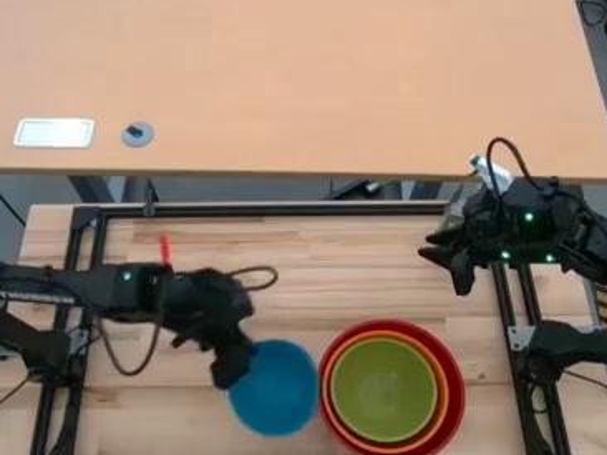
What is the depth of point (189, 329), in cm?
75.6
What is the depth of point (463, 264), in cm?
72.9
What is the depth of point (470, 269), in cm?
73.8
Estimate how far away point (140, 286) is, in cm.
69.5
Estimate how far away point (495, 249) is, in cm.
75.6
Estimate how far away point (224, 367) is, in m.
0.748
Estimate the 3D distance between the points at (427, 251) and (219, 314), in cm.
33.2
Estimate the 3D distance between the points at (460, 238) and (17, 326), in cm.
71.0
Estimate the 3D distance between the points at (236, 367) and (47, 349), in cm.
36.7
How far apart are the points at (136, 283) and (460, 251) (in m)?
0.447
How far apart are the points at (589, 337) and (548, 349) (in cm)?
6.6
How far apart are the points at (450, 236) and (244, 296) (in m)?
0.341
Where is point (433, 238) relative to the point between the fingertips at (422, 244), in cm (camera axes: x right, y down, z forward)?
1.9, -1.1, 0.3
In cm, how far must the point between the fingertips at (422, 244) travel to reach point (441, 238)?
3.3
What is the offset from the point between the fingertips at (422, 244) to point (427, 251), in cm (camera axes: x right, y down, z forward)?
0.0, 1.3, -3.1
